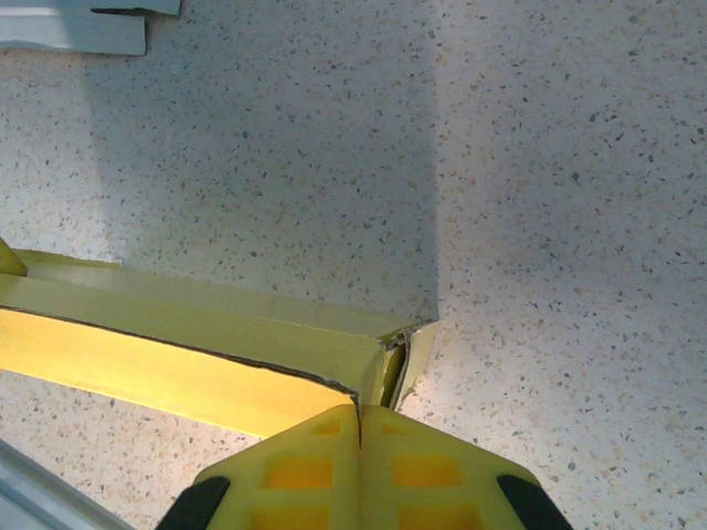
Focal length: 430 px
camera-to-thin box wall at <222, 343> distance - 11 cm.
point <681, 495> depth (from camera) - 20 cm.
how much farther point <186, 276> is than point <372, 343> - 16 cm.
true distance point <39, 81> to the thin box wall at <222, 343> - 32 cm.
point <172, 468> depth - 26 cm.
